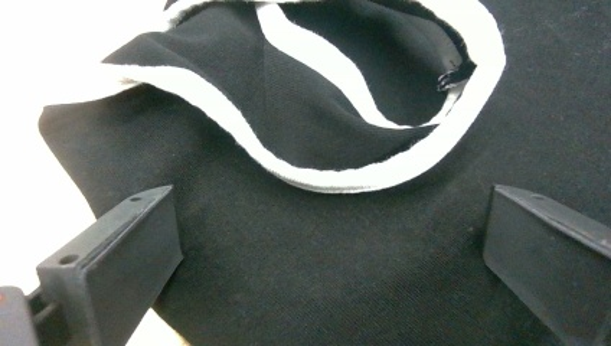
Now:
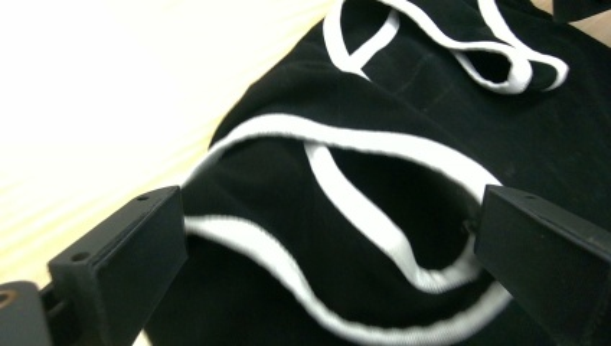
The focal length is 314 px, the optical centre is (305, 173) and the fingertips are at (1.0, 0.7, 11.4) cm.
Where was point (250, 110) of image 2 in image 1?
out of view
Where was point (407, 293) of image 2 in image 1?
[364, 129]
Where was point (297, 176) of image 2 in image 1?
[244, 37]
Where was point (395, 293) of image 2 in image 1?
[351, 130]
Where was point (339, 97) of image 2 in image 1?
out of view
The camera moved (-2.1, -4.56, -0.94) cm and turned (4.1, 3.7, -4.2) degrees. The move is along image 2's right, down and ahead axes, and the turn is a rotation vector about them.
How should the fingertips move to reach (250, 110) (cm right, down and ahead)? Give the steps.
Match in image 1: out of view, so can't triangulate
Depth: about 13.5 cm
Right of the camera = (x - centre x) * depth / focal length = (250 - 305) * 13.5 / 314 = -2.4 cm
Down from the camera = (y - centre y) * depth / focal length = (110 - 173) * 13.5 / 314 = -2.7 cm
Offset = (right, down, depth) - fingertips = (-2.4, -2.7, 13.5) - (1.0, 0.7, 11.4) = (-3.4, -3.4, 2.1) cm
Would the fingertips close on that exact spot? no
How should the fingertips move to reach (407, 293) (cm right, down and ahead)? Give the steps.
Match in image 1: (364, 129)
Lens distortion: small
Corrected for the turn = (364, 129) rotated by (-4.1, -3.7, 4.2) degrees = (345, 156)
Disparity in y = 156 - 293 = -137 px
Pixels from centre = 156 - 173 = -17 px
Depth = (focal length * move down - pixels from centre * move ahead) / disparity = (314 * (-4.56) - (-17) * (-0.94)) / (-137) = (-1431.84 - 15.98) / (-137) = -1447.82 / (-137) = 10.6 cm
Right of the camera = (x - centre x) * depth / focal length = (407 - 305) * 10.6 / 314 = 3.4 cm
Down from the camera = (y - centre y) * depth / focal length = (293 - 173) * 10.6 / 314 = 4.1 cm
Offset = (right, down, depth) - fingertips = (3.4, 4.1, 10.6) - (1.0, 0.7, 11.4) = (2.4, 3.4, -0.8) cm
Would the fingertips close on that exact spot? no
